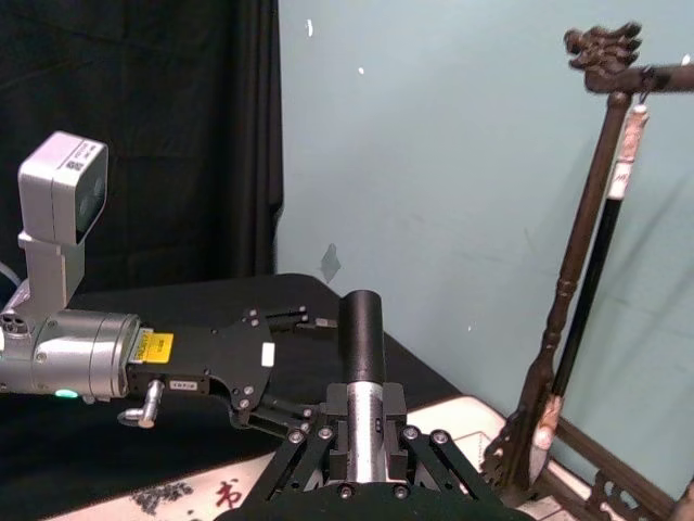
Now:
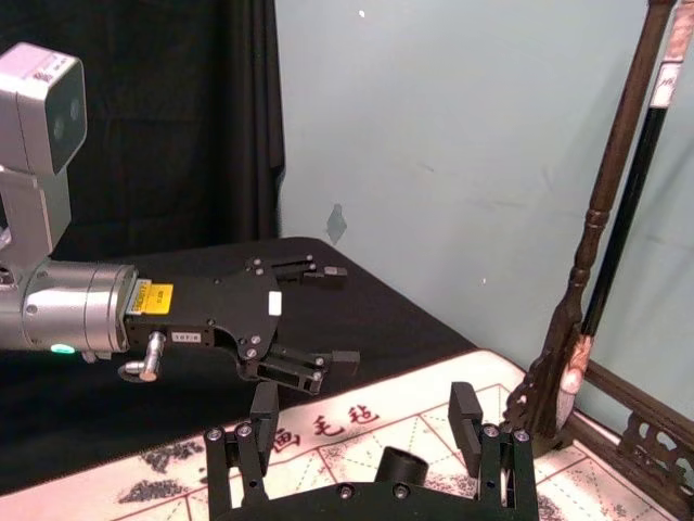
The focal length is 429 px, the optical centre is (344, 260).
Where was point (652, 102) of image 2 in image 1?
[609, 193]
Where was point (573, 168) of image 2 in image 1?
[551, 230]
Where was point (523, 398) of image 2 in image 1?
[499, 451]
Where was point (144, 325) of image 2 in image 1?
[145, 373]
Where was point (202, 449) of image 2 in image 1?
[191, 491]
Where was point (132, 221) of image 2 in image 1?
[132, 253]
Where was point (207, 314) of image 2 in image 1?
[204, 364]
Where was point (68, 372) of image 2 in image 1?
[63, 408]
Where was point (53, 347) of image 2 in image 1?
[58, 392]
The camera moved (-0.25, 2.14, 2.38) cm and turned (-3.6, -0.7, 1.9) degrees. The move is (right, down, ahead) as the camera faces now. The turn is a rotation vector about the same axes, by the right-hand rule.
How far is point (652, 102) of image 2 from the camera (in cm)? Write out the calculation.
In image 1: (609, 193)
Lens distortion: small
Without the rotation = (609, 193) rotated by (3.6, 0.7, -1.9) degrees = (617, 155)
Shift in y = 155 - 102 = 53 px
Pixels from centre = 155 - 260 = -105 px
Depth = (focal length · move down - pixels from centre · move ahead) / shift = (429 · 2.14 - (-105) · 2.38) / 53 = (918.06 - (-249.9)) / 53 = 1167.96 / 53 = 22.0 cm
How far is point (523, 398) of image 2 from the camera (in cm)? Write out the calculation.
In image 1: (499, 451)
Lens distortion: small
Without the rotation = (499, 451) rotated by (3.6, 0.7, -1.9) degrees = (507, 415)
Shift in y = 415 - 398 = 17 px
Pixels from centre = 415 - 260 = 155 px
Depth = (focal length · move down - pixels from centre · move ahead) / shift = (429 · 2.14 - 155 · 2.38) / 17 = (918.06 - 368.9) / 17 = 549.16 / 17 = 32.3 cm
